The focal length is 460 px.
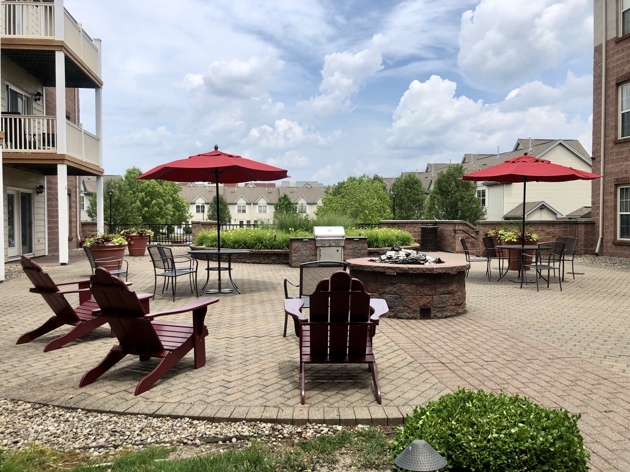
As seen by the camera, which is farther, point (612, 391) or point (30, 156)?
point (30, 156)

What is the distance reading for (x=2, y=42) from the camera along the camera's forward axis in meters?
12.9

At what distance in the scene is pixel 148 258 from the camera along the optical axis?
656 inches

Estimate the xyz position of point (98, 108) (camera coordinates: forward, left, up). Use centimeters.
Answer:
(1672, 785, 462)

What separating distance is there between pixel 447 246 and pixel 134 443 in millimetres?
16718

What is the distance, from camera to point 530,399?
3.58 metres

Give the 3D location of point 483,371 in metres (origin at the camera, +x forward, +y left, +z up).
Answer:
(4.25, -1.55, -1.26)

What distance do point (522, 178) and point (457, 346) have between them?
23.4 ft

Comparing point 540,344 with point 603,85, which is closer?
point 540,344

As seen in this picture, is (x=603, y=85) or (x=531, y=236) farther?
(x=603, y=85)

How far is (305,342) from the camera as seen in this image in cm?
425

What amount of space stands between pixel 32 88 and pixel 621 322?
18308mm

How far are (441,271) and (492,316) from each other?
1.11m

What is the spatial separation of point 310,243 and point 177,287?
461 cm

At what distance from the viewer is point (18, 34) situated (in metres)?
13.6

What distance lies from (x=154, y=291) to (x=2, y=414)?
5508 mm

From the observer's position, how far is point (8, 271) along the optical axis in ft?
40.1

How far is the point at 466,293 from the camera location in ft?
29.8

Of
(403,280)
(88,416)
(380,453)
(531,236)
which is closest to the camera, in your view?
(380,453)

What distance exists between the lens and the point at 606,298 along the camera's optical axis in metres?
8.38

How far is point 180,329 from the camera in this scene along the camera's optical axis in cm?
450

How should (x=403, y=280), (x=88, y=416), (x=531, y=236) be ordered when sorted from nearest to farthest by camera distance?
(x=88, y=416)
(x=403, y=280)
(x=531, y=236)

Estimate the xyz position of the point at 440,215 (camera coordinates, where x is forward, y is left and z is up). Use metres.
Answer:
(36.25, -9.84, 1.63)
